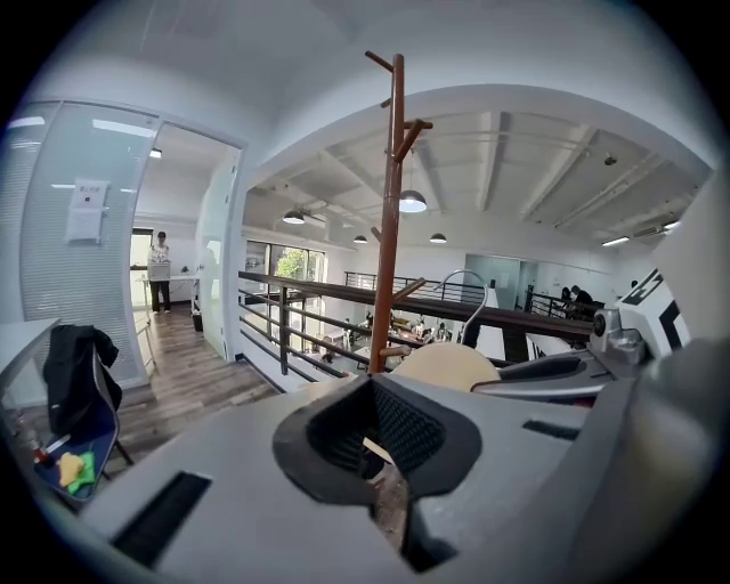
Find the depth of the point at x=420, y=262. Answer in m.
Maybe 6.520 m.
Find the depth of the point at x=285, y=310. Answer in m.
Maybe 1.354 m.
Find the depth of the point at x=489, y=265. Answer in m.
Maybe 5.558 m.
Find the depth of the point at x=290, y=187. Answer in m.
Maybe 4.132 m.
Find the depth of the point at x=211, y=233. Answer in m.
Maybe 1.597 m.
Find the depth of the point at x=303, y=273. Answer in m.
Maybe 6.710 m.
